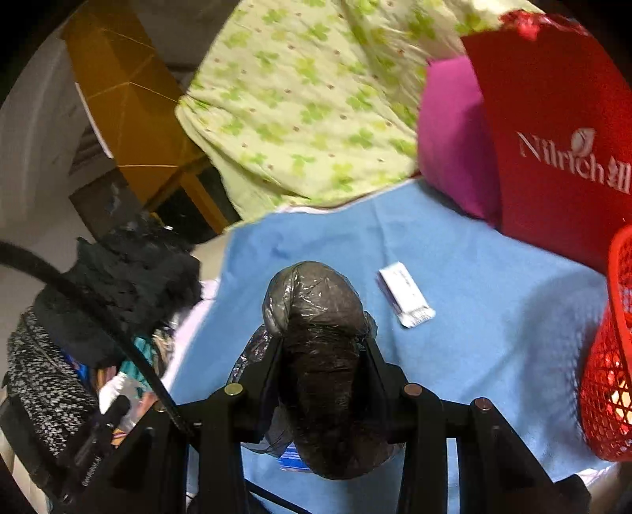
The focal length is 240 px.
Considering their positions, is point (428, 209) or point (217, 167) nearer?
point (428, 209)

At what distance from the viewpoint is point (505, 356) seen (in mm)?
202

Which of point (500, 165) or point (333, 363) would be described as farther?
point (500, 165)

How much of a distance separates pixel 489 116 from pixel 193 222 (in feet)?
3.913

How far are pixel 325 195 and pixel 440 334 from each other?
27.29 inches

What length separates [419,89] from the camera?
0.548 m

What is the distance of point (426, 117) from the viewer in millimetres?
435

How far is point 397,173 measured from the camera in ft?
2.483

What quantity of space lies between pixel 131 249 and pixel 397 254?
0.901 meters

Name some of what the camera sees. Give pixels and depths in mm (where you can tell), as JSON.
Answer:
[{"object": "red Nilrich paper bag", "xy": [553, 138]}, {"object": "bunched black plastic bag", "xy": [320, 316], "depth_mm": 106}, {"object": "blanket", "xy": [493, 316], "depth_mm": 247}, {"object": "red mesh basket", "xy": [608, 375]}]

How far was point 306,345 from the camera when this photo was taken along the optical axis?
97 millimetres

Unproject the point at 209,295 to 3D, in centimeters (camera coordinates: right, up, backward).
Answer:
(-36.8, -5.8, -74.6)

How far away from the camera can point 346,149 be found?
0.834 metres

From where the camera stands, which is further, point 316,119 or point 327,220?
point 316,119

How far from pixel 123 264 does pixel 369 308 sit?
742 millimetres

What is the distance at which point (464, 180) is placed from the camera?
1.209ft

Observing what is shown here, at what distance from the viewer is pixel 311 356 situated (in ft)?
0.309

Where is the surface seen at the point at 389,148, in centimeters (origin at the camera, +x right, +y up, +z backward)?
(25.3, 47.5, -76.9)
